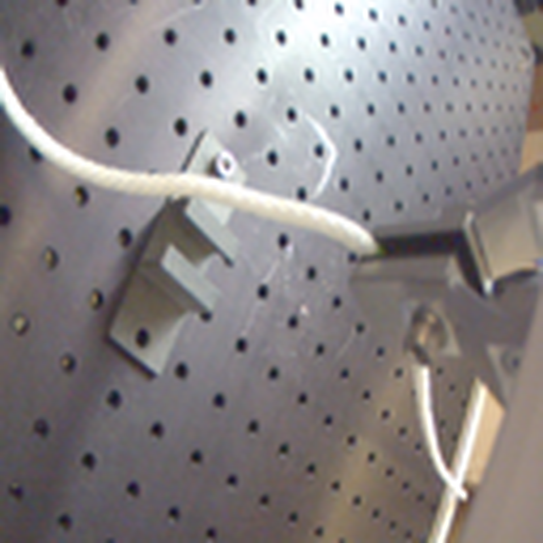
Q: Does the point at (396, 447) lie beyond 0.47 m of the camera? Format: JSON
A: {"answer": false}
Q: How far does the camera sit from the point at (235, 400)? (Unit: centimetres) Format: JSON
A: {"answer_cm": 23.4}
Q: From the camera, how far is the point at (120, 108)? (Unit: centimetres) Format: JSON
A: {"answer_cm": 19.4}
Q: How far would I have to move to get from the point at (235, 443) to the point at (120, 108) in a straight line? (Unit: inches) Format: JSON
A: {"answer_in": 5.6}
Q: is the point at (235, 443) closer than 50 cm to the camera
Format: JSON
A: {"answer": true}
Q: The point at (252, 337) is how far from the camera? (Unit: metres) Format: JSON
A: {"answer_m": 0.240}
